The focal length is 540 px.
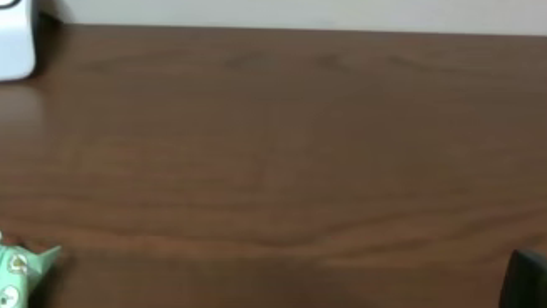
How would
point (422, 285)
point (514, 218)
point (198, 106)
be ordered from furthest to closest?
point (198, 106) > point (514, 218) > point (422, 285)

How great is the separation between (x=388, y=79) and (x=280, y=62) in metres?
0.103

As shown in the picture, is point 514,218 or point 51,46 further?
point 51,46

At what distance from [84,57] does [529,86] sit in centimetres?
42.1

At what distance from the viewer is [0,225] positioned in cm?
32.5

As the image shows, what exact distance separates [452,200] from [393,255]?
0.072 meters

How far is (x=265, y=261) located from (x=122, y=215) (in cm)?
9.5

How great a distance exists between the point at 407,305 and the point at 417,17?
0.373m

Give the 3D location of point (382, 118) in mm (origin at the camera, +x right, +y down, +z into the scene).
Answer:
(88, -31, 459)

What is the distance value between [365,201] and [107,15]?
0.358 meters

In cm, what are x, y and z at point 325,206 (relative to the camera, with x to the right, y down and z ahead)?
(3.3, 3.3, 36.3)

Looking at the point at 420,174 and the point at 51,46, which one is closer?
the point at 420,174

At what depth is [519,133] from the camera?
1.491 feet

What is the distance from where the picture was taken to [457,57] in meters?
0.562

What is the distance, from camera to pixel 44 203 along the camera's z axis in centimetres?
34.4

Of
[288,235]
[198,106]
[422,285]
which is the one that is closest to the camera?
[422,285]

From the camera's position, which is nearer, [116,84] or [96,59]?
[116,84]

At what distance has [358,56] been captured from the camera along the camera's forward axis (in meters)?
0.548

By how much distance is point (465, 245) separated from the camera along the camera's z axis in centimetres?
34.6

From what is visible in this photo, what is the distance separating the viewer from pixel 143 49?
53.3 centimetres

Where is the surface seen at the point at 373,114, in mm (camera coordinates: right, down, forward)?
(82, -34, 460)

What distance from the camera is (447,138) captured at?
0.440 metres

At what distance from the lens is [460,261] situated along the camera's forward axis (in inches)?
13.15
